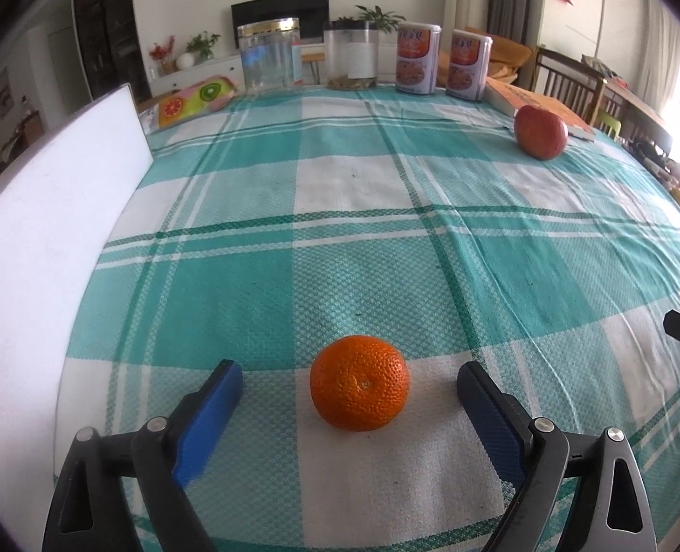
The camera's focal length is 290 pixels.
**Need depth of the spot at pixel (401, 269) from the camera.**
Somewhere near 147 millimeters.

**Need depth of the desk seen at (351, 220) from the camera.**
Somewhere near 173 millimeters.

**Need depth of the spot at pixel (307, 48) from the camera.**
Somewhere near 1948 millimeters.

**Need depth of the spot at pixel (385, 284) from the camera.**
Somewhere near 141 millimeters.

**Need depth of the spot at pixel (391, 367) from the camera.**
Somewhere near 90 millimeters.

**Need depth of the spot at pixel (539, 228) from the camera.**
Somewhere near 169 millimeters.

